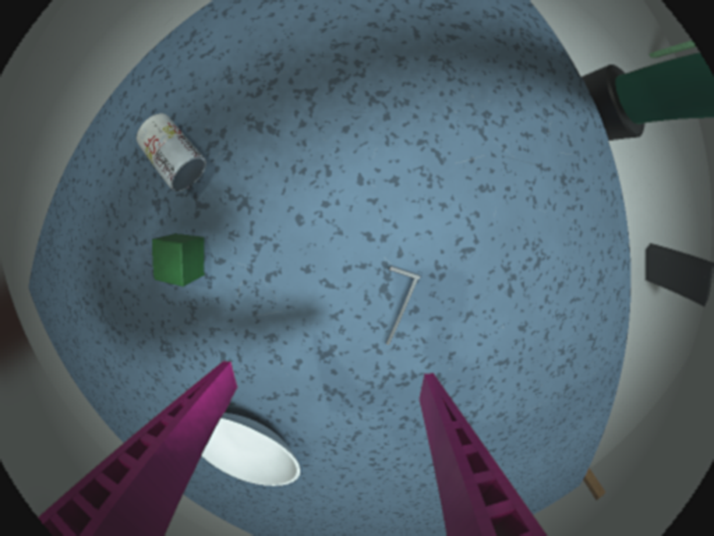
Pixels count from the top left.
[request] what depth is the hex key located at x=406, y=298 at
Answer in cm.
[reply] 18.2 centimetres
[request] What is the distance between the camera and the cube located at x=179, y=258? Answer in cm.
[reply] 14.5 centimetres
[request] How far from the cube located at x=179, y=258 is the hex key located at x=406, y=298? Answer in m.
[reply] 0.167 metres
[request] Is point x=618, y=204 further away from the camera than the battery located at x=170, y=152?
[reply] Yes
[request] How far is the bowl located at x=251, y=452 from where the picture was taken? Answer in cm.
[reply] 23.6 centimetres
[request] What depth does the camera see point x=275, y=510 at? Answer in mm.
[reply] 298 millimetres
